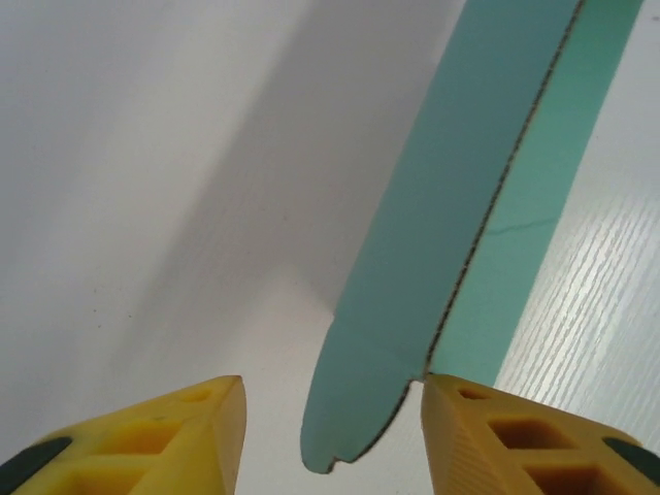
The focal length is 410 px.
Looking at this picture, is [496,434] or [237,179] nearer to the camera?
[496,434]

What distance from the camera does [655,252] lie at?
0.21 metres

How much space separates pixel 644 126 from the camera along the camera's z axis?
0.21 m

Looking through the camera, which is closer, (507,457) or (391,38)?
(507,457)

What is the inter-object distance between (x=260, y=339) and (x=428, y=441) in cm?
13.4

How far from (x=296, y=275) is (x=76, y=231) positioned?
4.85 inches

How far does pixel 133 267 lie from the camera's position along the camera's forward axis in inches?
8.54

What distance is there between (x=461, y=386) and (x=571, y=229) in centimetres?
16.5

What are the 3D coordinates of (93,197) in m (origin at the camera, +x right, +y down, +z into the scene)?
(-0.129, -0.028, 0.221)

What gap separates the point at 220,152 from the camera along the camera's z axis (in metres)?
0.22

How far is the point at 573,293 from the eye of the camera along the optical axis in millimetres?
206

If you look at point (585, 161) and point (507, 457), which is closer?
point (507, 457)

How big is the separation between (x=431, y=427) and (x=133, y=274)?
0.598 feet

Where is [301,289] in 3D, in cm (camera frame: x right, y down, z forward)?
(-1.3, 2.2, 21.4)

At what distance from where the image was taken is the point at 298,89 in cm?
22.4

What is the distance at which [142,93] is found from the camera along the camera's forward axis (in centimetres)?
22.6

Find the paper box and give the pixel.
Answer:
(433,237)

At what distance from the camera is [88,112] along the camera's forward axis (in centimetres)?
22.6
